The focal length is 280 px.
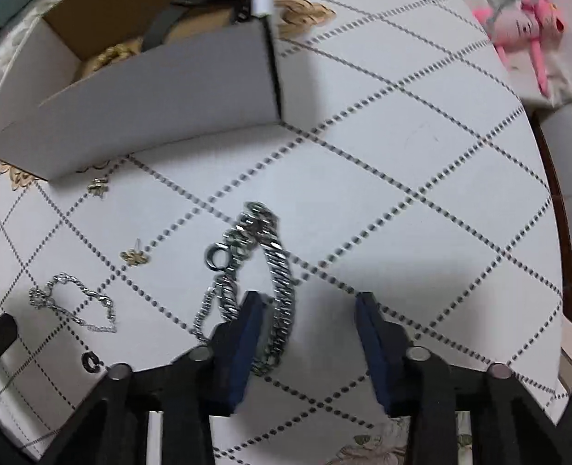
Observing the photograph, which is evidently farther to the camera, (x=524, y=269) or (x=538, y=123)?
(x=538, y=123)

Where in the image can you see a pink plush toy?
(527,21)

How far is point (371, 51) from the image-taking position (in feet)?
0.479

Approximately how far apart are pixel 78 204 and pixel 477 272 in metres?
0.237

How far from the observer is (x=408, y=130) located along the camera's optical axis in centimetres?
13.6

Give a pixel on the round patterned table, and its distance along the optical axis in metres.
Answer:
(402,172), 0.133 metres

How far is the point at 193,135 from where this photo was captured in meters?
0.142

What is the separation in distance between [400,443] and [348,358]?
63 millimetres

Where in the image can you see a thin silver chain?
(76,306)

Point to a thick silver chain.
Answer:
(283, 292)

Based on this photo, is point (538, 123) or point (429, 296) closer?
point (429, 296)

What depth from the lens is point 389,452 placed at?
0.365 ft

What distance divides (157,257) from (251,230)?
52mm

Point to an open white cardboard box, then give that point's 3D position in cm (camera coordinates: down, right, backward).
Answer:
[163, 98], at (-5.7, -5.4, -10.5)

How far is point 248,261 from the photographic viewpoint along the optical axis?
0.435 ft

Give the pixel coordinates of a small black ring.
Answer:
[91,361]

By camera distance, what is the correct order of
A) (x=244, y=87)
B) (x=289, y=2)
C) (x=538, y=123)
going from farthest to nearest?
1. (x=538, y=123)
2. (x=289, y=2)
3. (x=244, y=87)

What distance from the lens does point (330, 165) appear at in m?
0.137

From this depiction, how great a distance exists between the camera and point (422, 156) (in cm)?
13.3

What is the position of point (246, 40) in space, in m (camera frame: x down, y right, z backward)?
(-0.066, -0.015, -0.081)

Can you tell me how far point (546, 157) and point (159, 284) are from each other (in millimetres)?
843

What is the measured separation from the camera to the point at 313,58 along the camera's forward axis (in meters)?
0.148

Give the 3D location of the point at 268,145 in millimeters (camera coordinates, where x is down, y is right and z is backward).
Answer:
(-44, -9, -141)
